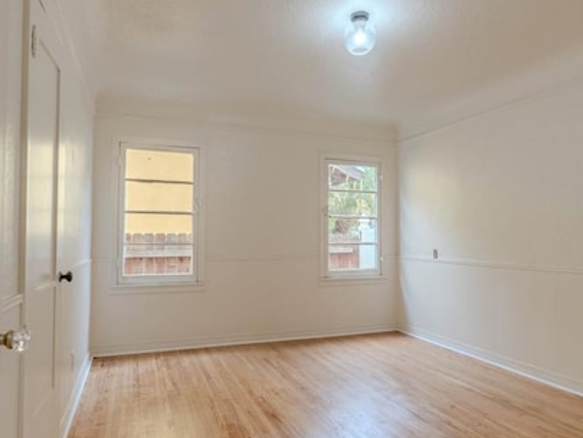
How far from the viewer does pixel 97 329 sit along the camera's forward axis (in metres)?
3.75

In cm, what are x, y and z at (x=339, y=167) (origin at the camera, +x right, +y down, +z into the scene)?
(58, -63, 491)

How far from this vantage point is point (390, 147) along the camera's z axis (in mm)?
5107

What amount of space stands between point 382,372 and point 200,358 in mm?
1692

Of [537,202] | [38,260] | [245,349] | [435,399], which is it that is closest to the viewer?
[38,260]

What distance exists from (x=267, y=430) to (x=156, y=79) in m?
2.88

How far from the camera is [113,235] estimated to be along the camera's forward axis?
12.7ft

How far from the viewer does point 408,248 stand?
4901 mm

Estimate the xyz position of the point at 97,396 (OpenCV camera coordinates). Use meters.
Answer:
(-1.41, 1.29, 2.81)

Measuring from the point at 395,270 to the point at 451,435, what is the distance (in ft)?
9.22

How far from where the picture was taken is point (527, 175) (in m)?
3.48

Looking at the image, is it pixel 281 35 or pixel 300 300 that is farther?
pixel 300 300

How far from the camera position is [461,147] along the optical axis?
415 cm

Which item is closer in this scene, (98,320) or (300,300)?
(98,320)

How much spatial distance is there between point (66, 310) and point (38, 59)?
4.73 feet

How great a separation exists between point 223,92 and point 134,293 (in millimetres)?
2146

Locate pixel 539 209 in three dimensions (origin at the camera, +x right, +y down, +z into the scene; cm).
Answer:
(208, -8, 338)

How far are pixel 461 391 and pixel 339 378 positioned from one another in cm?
94

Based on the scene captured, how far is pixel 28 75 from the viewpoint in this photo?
4.76 feet

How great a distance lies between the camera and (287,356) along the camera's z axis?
3.85 meters

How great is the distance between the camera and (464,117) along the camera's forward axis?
13.5ft

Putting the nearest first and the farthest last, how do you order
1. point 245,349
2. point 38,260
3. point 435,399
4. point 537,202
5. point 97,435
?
point 38,260 < point 97,435 < point 435,399 < point 537,202 < point 245,349

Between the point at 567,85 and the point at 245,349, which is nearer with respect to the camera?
the point at 567,85
